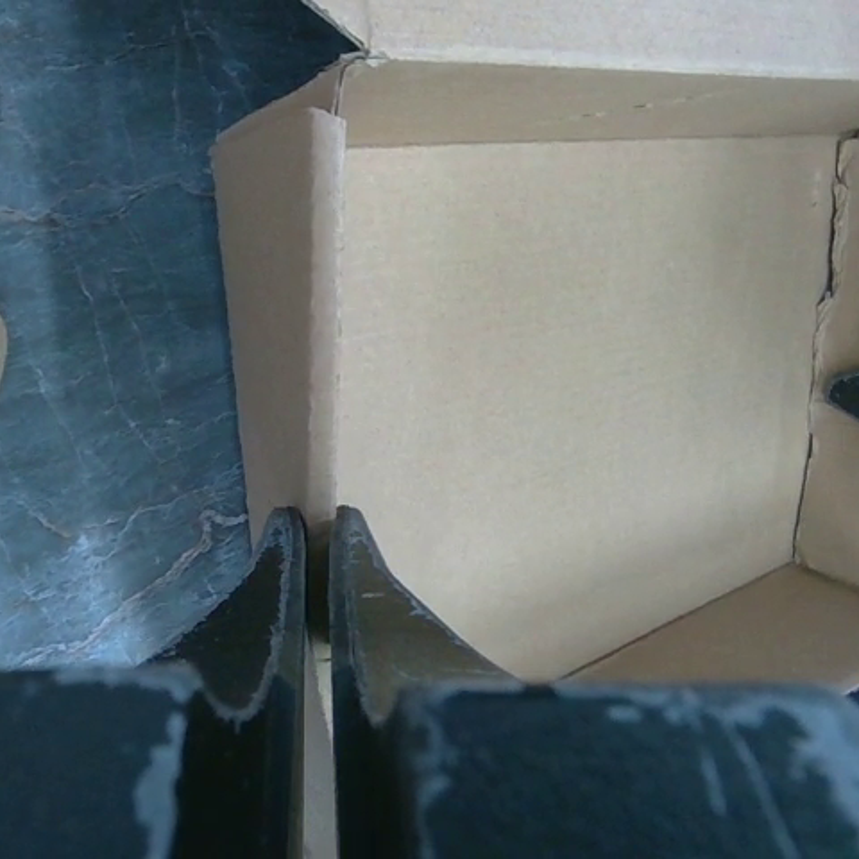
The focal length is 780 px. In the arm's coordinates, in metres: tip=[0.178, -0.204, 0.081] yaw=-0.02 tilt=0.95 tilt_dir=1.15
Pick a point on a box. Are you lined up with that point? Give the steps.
Box: pixel (600, 215)
Going straight down, the gripper lands at: (198, 492)
Error right in the picture ~ 0.118 m
Error up in the picture ~ 0.081 m
Picture right, in the arm's axes = (cos(yaw), sin(yaw)) = (cos(-0.02), sin(-0.02)) = (1.000, -0.020)
Picture up, in the arm's axes = (-sin(yaw), cos(yaw)) = (0.020, 1.000)
Move = error right * picture right + error up * picture up = 0.118 * (1.000, -0.020) + 0.081 * (0.020, 1.000) = (0.120, 0.079) m
Goal = tip + move = (0.178, -0.204) + (0.120, 0.079) = (0.298, -0.125) m
Distance to move = sqrt(0.120**2 + 0.079**2) = 0.144 m
Lined up (within 0.02 m)? 0.144 >= 0.02, so no
